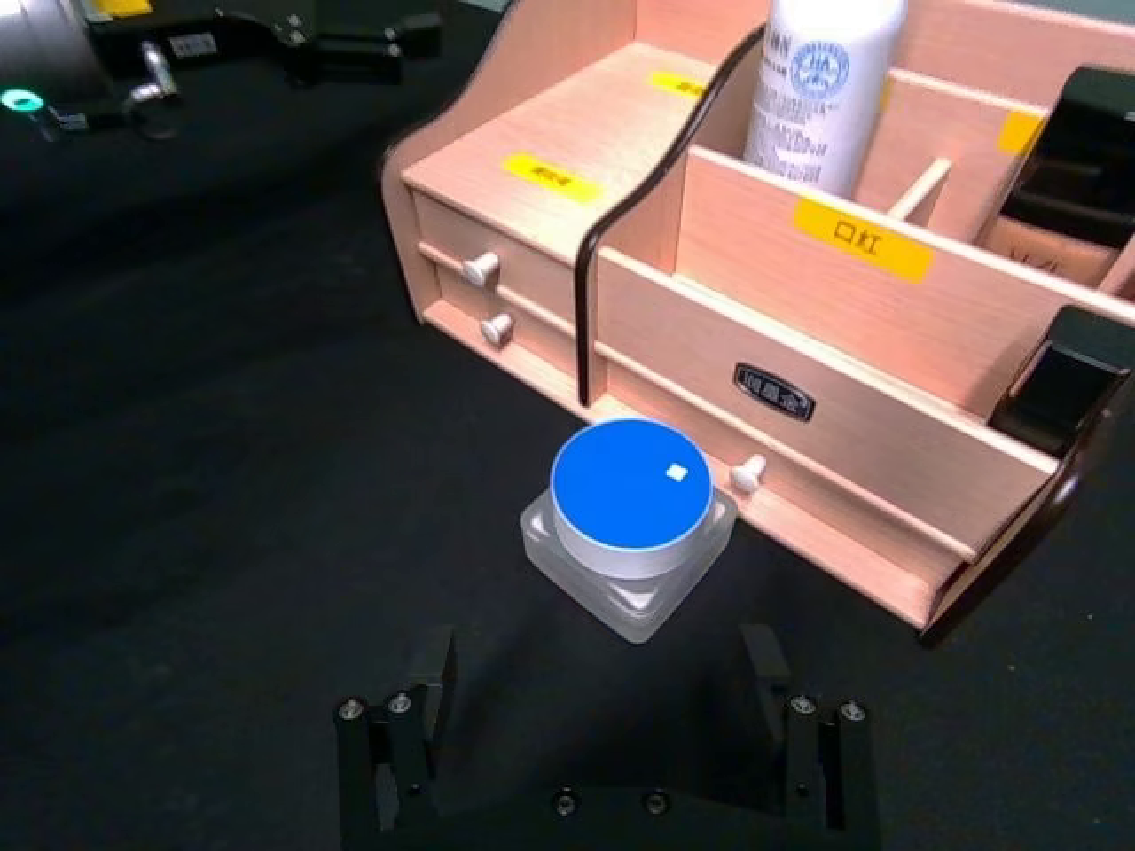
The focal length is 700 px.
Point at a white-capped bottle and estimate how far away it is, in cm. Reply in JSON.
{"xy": [829, 48], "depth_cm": 22.3}
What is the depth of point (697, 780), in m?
0.224
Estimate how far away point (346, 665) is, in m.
0.253
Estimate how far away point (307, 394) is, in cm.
33.8
